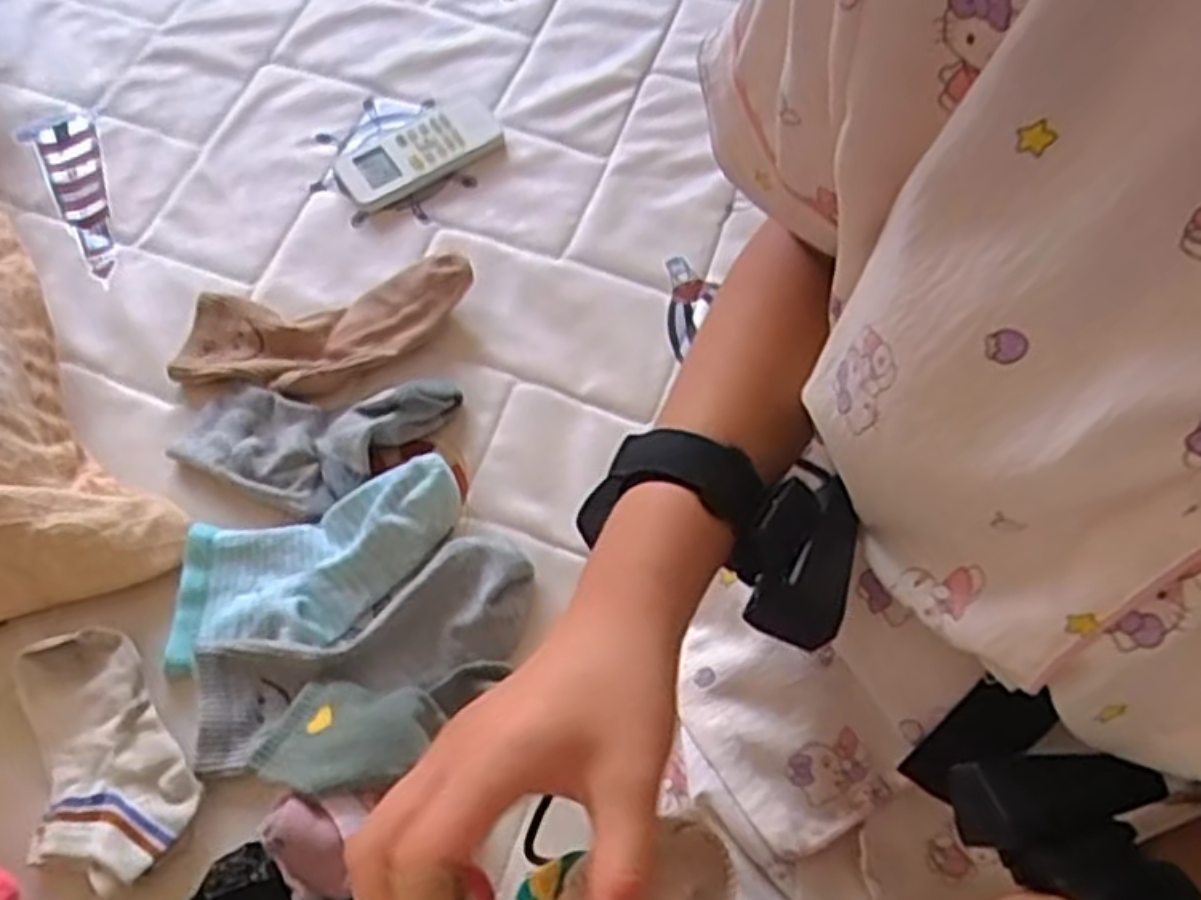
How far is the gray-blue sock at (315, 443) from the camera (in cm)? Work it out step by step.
Edges: (173, 443), (434, 434)
Physical size: about 17.1 cm
Apparent size = sqrt((434 - 173)^2 + (443 - 434)^2) = 261 px
Focal length: about 960 px
Depth = focal length * physical size / apparent size = 960 * 17.1 / 261 = 62.9 cm
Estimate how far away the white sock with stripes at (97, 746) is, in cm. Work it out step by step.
Edges: (90, 627), (110, 894)
Physical size: about 15.2 cm
Apparent size = sqrt((110 - 90)^2 + (894 - 627)^2) = 268 px
Depth = focal length * physical size / apparent size = 960 * 15.2 / 268 = 54.4 cm
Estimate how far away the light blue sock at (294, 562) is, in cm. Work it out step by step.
Edges: (175, 606), (459, 519)
Physical size: about 18.0 cm
Apparent size = sqrt((459 - 175)^2 + (606 - 519)^2) = 297 px
Depth = focal length * physical size / apparent size = 960 * 18.0 / 297 = 58.2 cm
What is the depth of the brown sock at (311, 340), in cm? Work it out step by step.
Edges: (167, 363), (451, 314)
Physical size: about 20.1 cm
Apparent size = sqrt((451 - 167)^2 + (363 - 314)^2) = 288 px
Depth = focal length * physical size / apparent size = 960 * 20.1 / 288 = 67.0 cm
